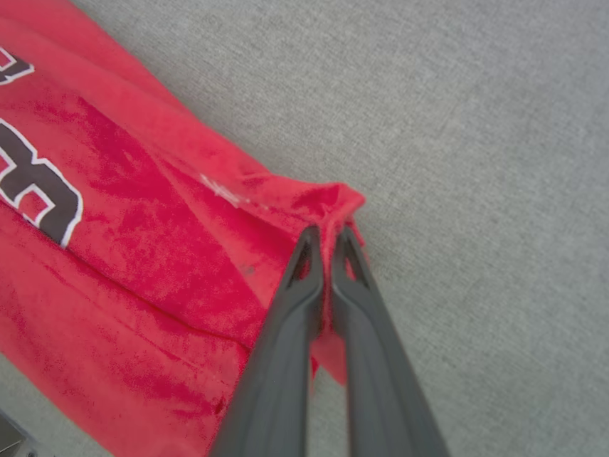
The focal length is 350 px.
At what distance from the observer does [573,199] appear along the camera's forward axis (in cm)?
16.6

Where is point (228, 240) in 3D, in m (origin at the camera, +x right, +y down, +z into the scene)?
(-0.036, 0.006, 0.169)

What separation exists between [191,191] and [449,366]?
0.151 m

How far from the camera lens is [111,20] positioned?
0.189 m

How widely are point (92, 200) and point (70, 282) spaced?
0.042m

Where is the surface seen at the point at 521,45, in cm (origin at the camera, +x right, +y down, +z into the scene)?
(11.9, -10.1, 17.8)

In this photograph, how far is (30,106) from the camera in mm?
187

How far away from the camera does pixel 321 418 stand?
0.165 meters

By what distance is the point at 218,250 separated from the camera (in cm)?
16.9

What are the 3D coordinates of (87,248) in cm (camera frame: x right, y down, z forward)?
(-10.8, 1.0, 17.6)

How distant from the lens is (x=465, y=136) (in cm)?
17.1

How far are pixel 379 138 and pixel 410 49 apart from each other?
0.054 metres

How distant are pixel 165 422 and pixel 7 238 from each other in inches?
4.81

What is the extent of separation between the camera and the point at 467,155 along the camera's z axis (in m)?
0.170

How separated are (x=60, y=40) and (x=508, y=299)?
26.8 centimetres

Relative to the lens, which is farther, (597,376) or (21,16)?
(21,16)

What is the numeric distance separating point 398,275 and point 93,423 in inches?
6.27

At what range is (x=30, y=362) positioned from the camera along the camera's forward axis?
172 mm

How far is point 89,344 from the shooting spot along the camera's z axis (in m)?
0.169
